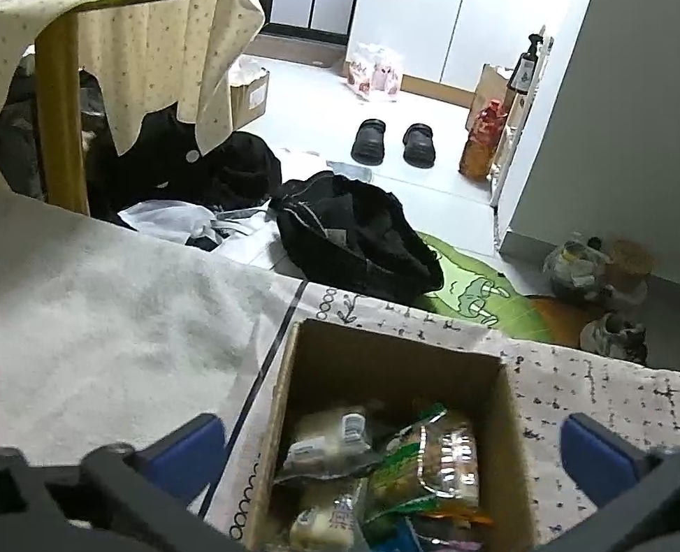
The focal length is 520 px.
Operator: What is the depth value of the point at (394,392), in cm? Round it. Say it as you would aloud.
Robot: thirty-eight centimetres
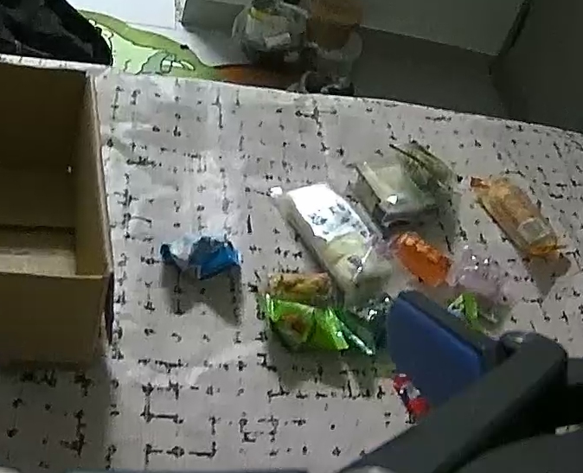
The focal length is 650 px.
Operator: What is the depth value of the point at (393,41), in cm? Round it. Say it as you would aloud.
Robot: one hundred sixty-nine centimetres
